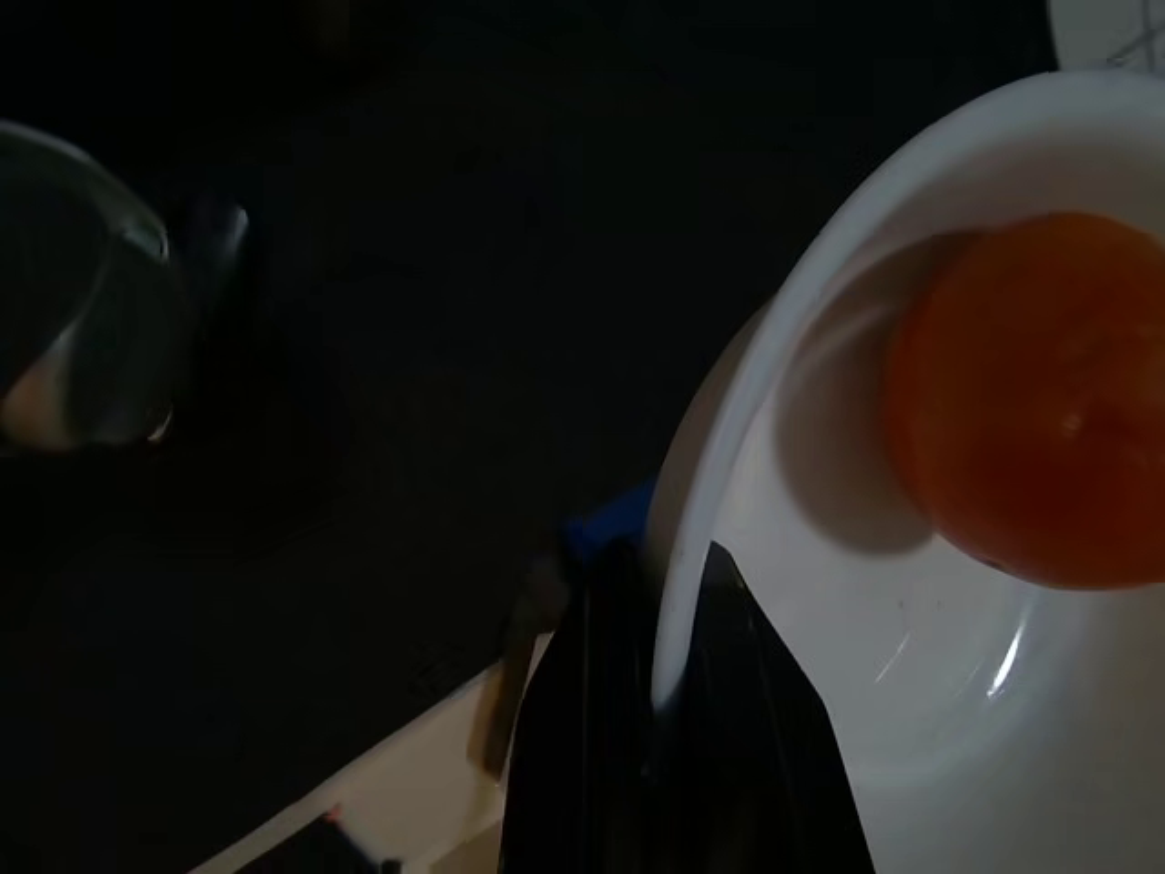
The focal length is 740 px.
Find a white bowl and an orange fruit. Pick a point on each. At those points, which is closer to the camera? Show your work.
White bowl: at (996, 701), depth ≈ 15.3 cm
Orange fruit: at (1025, 399), depth ≈ 10.1 cm
Comparison: 10.1 < 15.3
Answer: orange fruit
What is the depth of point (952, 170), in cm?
8.3
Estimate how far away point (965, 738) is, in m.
0.152
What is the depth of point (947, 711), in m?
0.150
